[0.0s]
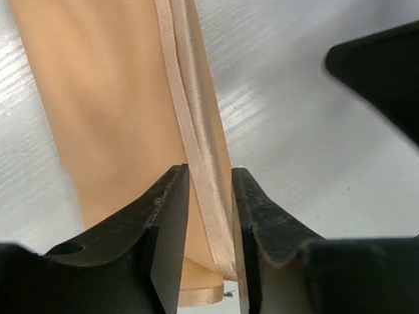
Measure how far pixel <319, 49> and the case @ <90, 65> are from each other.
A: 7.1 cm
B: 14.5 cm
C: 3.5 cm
B: 14.5 cm

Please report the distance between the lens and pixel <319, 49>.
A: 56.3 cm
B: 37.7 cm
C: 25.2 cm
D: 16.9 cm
C: 25.2 cm

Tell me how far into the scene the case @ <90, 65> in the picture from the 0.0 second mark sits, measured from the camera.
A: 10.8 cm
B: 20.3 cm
B: 20.3 cm

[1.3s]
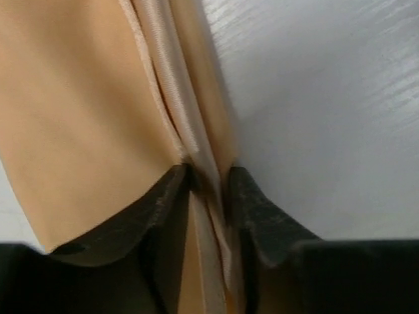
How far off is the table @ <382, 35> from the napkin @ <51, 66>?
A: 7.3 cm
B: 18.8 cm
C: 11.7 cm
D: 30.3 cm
C: 11.7 cm

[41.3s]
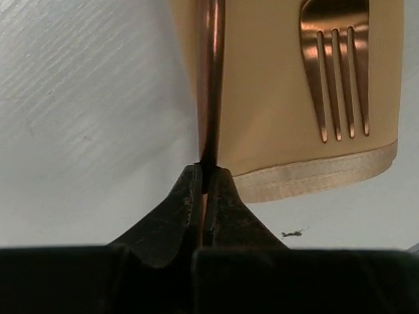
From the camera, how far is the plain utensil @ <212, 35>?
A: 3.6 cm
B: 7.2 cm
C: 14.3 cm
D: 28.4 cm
C: 14.3 cm

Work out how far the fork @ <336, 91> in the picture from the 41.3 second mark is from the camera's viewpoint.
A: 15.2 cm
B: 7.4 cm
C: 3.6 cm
A: 15.2 cm

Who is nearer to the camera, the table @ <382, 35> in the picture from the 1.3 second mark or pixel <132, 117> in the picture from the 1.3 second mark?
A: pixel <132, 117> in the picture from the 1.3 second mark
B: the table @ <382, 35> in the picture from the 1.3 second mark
B: the table @ <382, 35> in the picture from the 1.3 second mark

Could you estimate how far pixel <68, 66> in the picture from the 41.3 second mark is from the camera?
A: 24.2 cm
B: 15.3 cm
B: 15.3 cm

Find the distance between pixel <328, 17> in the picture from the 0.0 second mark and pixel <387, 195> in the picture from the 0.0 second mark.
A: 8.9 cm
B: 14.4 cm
B: 14.4 cm

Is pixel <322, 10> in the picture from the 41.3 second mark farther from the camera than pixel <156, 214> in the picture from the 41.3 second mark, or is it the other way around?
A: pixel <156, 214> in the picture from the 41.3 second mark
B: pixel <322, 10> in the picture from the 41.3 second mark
B: pixel <322, 10> in the picture from the 41.3 second mark

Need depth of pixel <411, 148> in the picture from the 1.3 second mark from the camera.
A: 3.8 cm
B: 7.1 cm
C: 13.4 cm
C: 13.4 cm

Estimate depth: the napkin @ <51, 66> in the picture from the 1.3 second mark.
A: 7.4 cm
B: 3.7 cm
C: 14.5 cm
C: 14.5 cm

